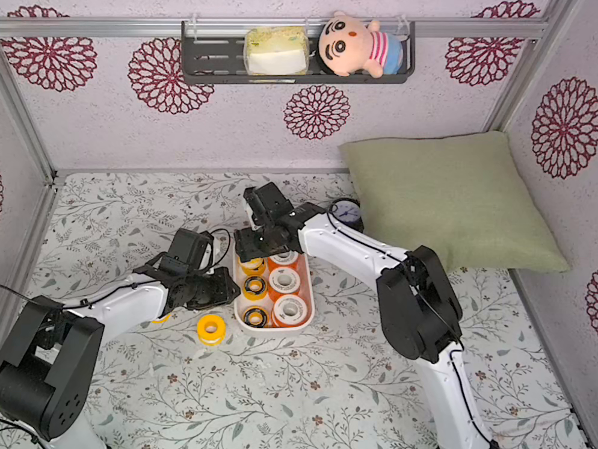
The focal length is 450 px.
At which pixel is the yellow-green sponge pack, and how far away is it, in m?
(269, 51), 0.924 m
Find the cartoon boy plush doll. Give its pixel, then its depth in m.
(346, 46), 0.860 m
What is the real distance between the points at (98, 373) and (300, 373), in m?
0.400
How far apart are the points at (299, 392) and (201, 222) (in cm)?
47.4
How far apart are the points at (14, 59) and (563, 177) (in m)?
1.232
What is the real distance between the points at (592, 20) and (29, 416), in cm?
114.6
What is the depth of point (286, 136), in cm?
121.6
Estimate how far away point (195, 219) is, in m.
1.137
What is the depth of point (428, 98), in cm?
112.2
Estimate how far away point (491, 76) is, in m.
1.081
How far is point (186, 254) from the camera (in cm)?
74.5
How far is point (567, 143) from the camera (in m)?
0.936
